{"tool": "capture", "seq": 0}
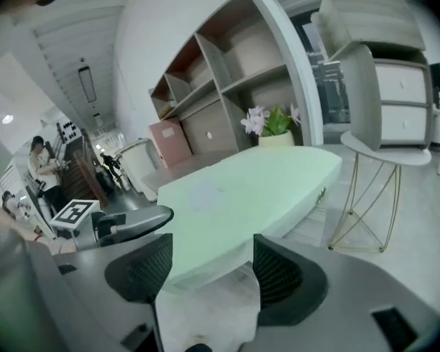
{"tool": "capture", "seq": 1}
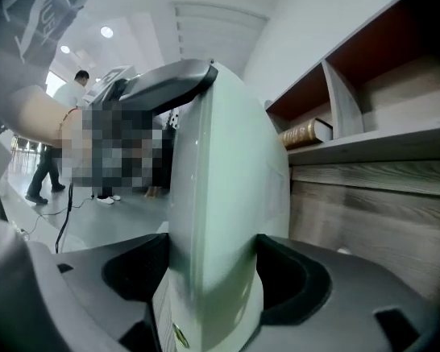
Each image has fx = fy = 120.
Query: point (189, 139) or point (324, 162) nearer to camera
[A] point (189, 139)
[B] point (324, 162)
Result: A
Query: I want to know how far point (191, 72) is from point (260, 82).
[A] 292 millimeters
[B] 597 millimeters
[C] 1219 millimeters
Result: C
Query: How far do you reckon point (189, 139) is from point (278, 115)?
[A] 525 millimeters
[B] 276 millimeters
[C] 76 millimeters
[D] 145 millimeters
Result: A
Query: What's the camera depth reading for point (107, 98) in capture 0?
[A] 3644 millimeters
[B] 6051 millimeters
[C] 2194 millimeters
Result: C
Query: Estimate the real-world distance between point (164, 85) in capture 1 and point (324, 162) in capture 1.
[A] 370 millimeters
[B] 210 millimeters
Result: A
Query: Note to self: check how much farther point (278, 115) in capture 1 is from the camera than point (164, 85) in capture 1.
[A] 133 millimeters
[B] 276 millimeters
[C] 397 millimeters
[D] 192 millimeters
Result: C
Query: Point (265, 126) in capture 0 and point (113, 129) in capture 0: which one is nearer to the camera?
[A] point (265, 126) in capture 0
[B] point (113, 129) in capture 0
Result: A
